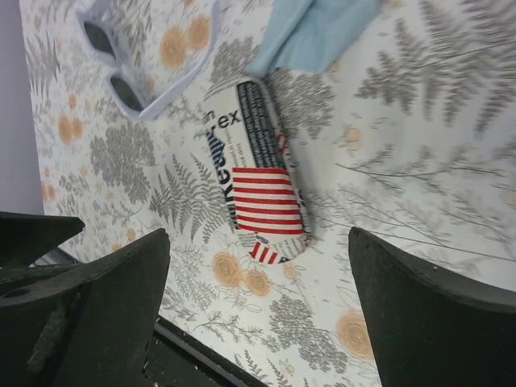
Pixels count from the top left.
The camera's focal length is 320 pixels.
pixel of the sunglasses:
(127, 90)
